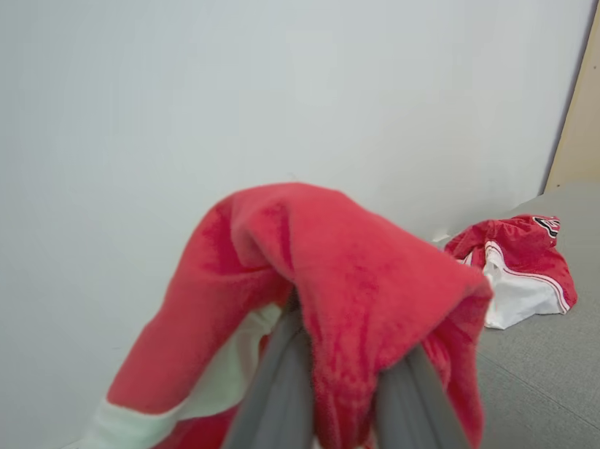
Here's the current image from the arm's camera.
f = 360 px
Give me the range from the camera to the red clothing at <333, 292>. Report lengths in cm.
=> 7.4 centimeters.
Give an estimate of the distance between the point at <591, 149> and the red clothing at <333, 292>. Report lengths in cm.
=> 162.5 centimeters.
For this image, determine the depth of the point at <71, 297>. Report lengths in cm.
=> 53.2 centimeters.
What distance separates the point at <380, 280> from the camera, in cm?
=> 7.7 centimeters.
Is the point at <491, 205> further away from the camera than the point at <36, 318>? Write 1 for yes and 0 for no.
=> 1
